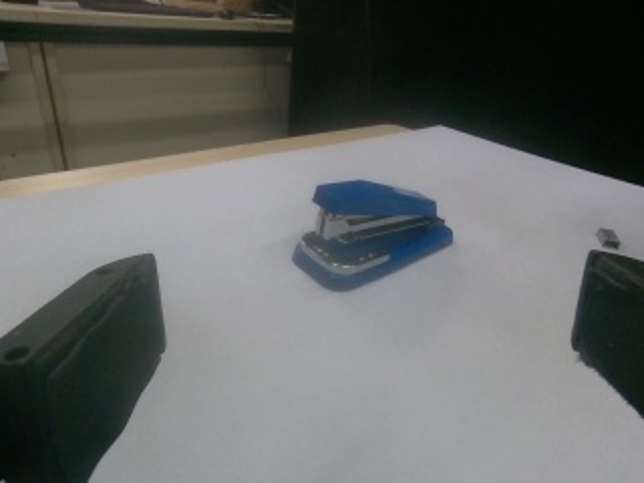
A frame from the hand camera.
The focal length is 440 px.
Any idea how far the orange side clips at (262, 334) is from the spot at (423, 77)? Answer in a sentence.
I'd need a view that shows the orange side clips, and this one doesn't.
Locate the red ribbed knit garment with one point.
The camera can't see the red ribbed knit garment from here.
What's the distance from my viewpoint to the blue stapler? Answer in a sentence.
Its depth is about 31.1 centimetres.
